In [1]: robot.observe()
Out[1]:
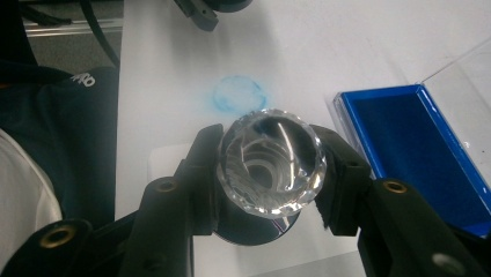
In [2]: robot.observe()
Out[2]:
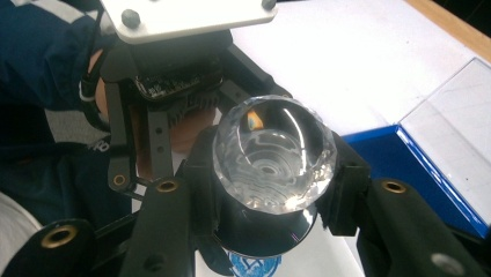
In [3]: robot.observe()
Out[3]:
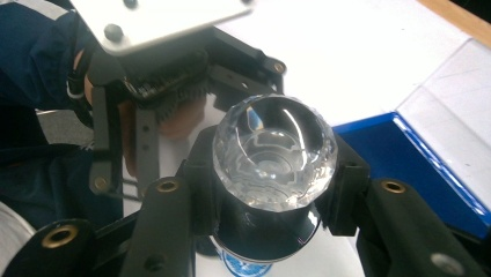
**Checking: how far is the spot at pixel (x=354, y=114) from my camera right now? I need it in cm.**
27.8

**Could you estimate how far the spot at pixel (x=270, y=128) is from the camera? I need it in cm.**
9.2

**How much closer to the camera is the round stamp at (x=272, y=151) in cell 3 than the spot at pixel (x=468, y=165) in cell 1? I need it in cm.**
11.3

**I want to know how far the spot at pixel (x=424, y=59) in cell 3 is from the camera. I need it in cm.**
33.8

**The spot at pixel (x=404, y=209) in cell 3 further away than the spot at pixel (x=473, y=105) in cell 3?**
Nope

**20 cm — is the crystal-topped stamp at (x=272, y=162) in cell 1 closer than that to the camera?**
Yep

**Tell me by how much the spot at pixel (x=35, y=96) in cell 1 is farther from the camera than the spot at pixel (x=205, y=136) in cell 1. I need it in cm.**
15.2

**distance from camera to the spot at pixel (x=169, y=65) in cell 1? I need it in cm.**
24.0

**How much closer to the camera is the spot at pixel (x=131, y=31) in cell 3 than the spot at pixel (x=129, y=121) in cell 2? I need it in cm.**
5.3

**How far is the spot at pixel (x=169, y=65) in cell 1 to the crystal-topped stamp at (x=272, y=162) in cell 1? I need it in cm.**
18.7

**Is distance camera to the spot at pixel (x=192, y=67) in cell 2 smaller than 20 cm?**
Yep

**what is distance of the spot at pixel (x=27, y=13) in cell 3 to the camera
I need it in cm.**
20.7

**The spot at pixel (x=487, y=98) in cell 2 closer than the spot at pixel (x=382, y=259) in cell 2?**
Nope

